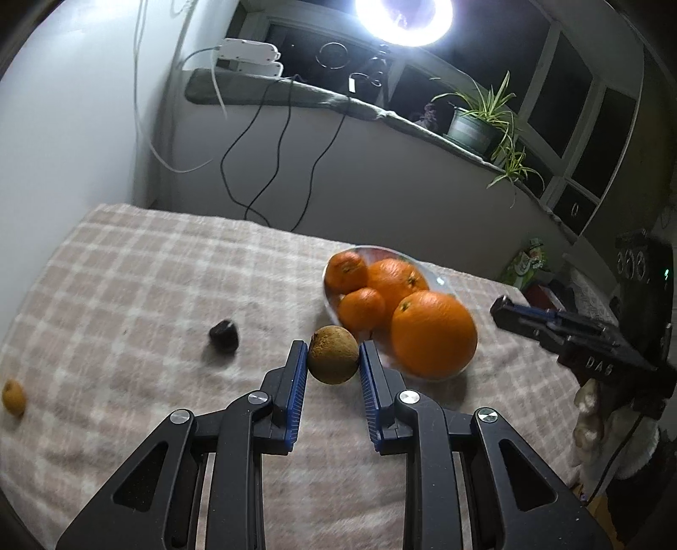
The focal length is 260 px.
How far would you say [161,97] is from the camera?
34.7 centimetres

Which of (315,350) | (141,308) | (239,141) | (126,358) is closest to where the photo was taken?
(315,350)

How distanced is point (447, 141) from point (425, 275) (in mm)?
432

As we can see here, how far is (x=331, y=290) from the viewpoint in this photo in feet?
0.756

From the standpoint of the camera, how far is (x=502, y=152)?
0.512 meters

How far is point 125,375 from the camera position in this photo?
13.6 cm

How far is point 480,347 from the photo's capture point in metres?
0.294

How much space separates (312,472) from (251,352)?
10.6cm

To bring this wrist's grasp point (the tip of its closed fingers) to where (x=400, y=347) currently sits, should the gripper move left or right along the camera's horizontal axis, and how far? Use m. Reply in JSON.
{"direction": "right", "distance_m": 0.050}

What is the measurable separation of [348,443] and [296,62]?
5.540 feet

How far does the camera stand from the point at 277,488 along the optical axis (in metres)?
0.123

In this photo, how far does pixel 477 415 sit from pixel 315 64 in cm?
174.7

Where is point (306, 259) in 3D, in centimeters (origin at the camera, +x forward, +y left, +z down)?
(31.3, 3.3, -2.7)

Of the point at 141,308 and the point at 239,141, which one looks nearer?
the point at 141,308

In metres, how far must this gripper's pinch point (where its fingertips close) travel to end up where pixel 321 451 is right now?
0.086

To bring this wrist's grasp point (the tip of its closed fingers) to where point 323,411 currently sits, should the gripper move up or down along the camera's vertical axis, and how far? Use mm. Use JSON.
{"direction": "down", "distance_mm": 63}

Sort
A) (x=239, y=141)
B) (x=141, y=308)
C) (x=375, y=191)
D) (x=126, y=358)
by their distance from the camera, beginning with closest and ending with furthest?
(x=126, y=358) < (x=141, y=308) < (x=239, y=141) < (x=375, y=191)

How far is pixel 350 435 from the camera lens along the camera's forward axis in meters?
0.169

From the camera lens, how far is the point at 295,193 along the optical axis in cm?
57.3

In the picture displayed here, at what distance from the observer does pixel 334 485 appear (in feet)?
0.442

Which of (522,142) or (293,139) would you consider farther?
(522,142)

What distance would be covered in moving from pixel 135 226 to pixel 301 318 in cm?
23.6

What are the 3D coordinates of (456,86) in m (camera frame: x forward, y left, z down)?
(0.967, -0.645, -1.027)

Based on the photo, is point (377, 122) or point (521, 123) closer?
point (377, 122)

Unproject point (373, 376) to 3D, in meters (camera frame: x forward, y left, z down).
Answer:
(0.092, -0.015, 0.035)

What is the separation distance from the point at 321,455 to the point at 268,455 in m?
0.037

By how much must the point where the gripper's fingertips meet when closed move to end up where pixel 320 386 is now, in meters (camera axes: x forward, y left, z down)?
(0.066, 0.011, 0.049)
